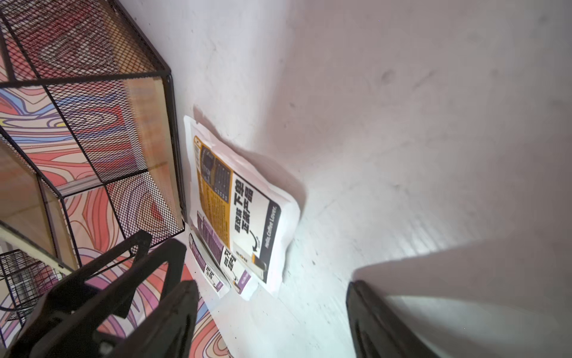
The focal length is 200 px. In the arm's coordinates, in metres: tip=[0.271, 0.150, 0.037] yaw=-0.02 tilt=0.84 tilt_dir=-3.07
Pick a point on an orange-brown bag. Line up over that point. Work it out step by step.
Orange-brown bag: pixel (244, 201)
Where the gripper would land: (320, 254)
Offset right in the image: about -0.059 m
Offset up in the image: about 0.007 m
Image right, in the arm's axes = (cos(yaw), sin(yaw)) = (cos(-0.02), sin(-0.02)) = (1.000, -0.020)
Image up, in the arm's axes = (-sin(yaw), cos(yaw)) = (0.020, 1.000)
Move = offset right * image right + offset up * image up = -0.059 * (1.000, -0.020) + 0.007 * (0.020, 1.000) = (-0.059, 0.008) m
Goal = tip + move = (0.271, 0.150) + (-0.059, 0.008) = (0.212, 0.158) m
Distance to move = sqrt((-0.059)^2 + 0.008^2) = 0.060 m
Lined up to begin with (within 0.02 m)? 0.060 >= 0.02, so no
